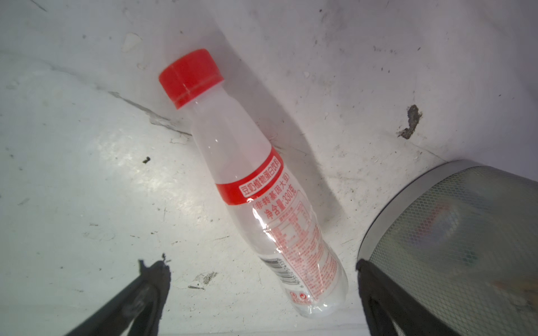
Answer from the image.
Robot, how far are your fingertips from the bottle near (269,208) (centimetres)? 3.1 cm
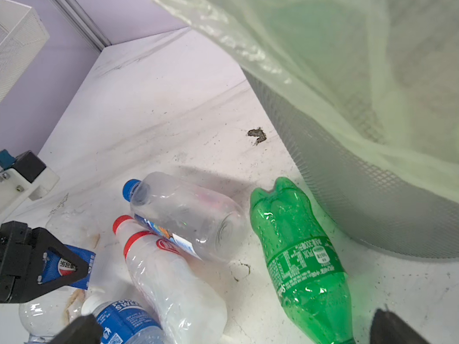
Robot, how far are your fingertips from the bottle near (306,272) (centimetres)? 14.6 cm
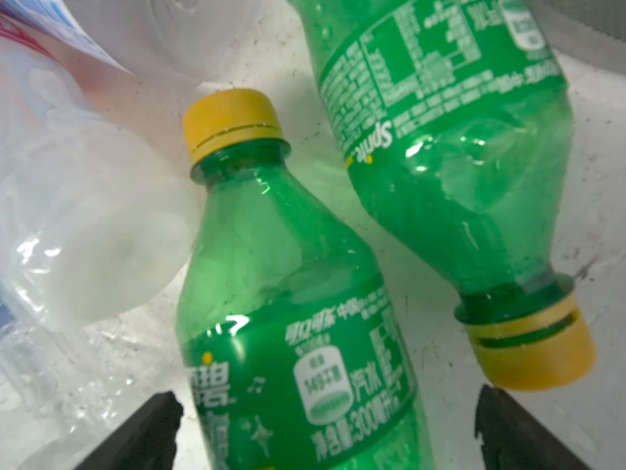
Robot, how far are your fingertips from the green bottle near (441,81) (centimetres)? 8.4 cm
